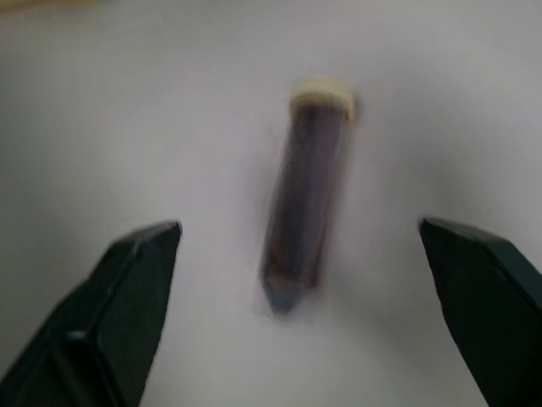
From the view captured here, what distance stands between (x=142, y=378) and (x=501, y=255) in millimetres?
78

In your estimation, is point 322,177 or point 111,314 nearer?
point 111,314

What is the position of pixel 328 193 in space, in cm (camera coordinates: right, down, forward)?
(2.8, -0.5, 16.5)

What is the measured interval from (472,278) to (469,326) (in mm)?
11

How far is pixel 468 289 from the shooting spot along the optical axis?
0.076 meters

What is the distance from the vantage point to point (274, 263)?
15.0cm

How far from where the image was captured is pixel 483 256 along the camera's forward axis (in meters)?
0.071

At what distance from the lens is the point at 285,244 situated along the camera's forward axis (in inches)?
5.92

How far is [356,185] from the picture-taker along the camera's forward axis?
0.172 m

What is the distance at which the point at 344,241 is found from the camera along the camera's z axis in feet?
0.530

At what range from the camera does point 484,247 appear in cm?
7.1

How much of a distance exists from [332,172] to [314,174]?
0.047ft

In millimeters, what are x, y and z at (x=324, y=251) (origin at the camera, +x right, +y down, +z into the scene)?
(25, 23, 161)

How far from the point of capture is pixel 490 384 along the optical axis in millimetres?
69

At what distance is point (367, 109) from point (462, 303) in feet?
0.421

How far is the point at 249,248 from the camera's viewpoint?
163 millimetres

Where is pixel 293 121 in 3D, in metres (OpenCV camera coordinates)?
(0.012, -0.045, 0.185)

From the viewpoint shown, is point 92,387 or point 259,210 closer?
point 92,387

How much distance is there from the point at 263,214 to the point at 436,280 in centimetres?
9.3

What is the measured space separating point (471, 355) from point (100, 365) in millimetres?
76
